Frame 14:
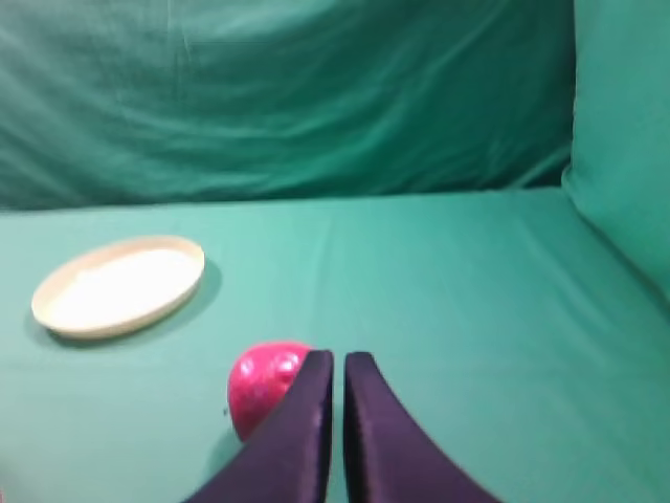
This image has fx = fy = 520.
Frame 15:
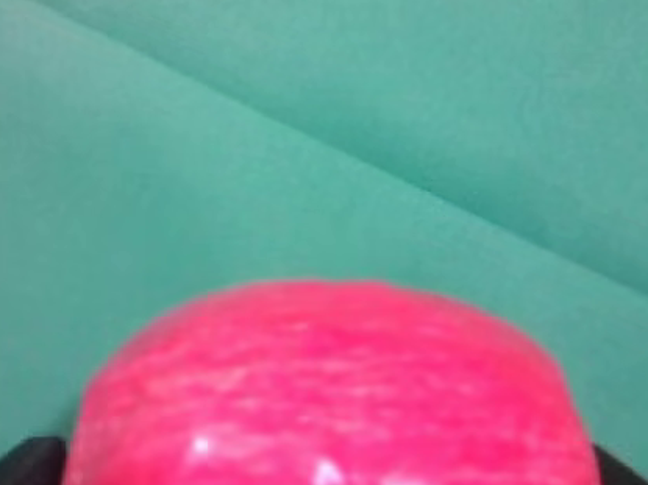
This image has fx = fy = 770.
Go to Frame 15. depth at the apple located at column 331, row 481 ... 3.2 inches
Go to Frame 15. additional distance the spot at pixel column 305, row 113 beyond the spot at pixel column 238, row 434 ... 3.0 inches
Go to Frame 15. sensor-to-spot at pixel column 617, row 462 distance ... 4.3 inches
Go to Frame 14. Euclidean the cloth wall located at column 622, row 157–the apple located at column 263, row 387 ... 17.1 inches
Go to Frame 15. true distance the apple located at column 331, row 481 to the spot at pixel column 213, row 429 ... 0.6 inches
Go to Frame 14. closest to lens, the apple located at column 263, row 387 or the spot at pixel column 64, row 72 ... The apple located at column 263, row 387
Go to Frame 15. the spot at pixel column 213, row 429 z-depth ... 3.4 inches
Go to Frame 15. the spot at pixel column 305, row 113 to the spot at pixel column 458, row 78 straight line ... 1.3 inches
